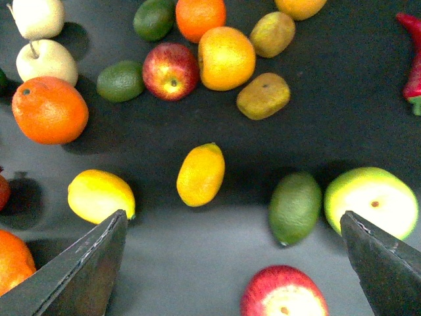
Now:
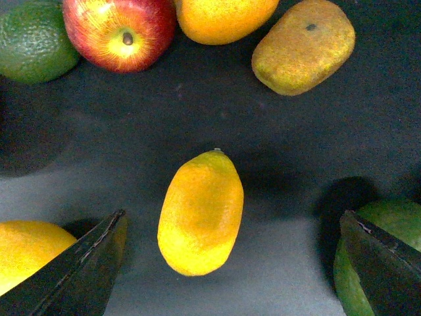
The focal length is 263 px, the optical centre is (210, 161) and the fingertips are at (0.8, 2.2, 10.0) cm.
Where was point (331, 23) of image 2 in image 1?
[275, 85]
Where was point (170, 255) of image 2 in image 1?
[181, 192]
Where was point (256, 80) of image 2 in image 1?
[239, 111]
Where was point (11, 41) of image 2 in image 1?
[113, 79]
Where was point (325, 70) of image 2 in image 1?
[271, 107]
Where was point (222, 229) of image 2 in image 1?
[210, 181]
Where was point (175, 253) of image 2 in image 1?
[184, 191]
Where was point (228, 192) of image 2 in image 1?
[216, 163]
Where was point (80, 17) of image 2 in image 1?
[153, 71]
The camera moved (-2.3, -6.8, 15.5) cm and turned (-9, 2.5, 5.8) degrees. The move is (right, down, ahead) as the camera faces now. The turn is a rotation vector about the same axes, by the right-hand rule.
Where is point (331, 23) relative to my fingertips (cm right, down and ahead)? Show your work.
Same point in image 1: (275, 85)
Lens distortion: small
Without the rotation = (275, 85) rotated by (9, -2.5, -5.8) degrees = (256, 33)
Disparity in x = 256 - 331 = -75 px
Pixels from centre = 256 - 210 = 46 px
Depth = (focal length * move right - pixels from centre * move ahead) / disparity = (263 * (-2.3) - 46 * 15.5) / (-75) = (-604.9 - 713) / (-75) = -1317.9 / (-75) = 17.6 cm
Right of the camera: about 8.2 cm
Down from the camera: about -9.4 cm
Offset = (right, down, depth) - fingertips = (8.2, -9.4, 17.6) - (0.8, 2.2, 10.0) = (7.4, -11.6, 7.6) cm
Is that point where the fingertips would close? no
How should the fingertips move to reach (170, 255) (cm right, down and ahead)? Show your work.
Same point in image 1: (181, 192)
Lens distortion: small
Without the rotation = (181, 192) rotated by (9, -2.5, -5.8) degrees = (171, 154)
Disparity in y = 154 - 255 = -101 px
Pixels from centre = 154 - 161 = -7 px
Depth = (focal length * move down - pixels from centre * move ahead) / disparity = (263 * (-6.8) - (-7) * 15.5) / (-101) = (-1788.4 - (-108.5)) / (-101) = -1679.9 / (-101) = 16.6 cm
Right of the camera = (x - centre x) * depth / focal length = (170 - 210) * 16.6 / 263 = -2.5 cm
Down from the camera = (y - centre y) * depth / focal length = (255 - 161) * 16.6 / 263 = 5.9 cm
Offset = (right, down, depth) - fingertips = (-2.5, 5.9, 16.6) - (0.8, 2.2, 10.0) = (-3.3, 3.7, 6.6) cm
Is that point where the fingertips would close? no
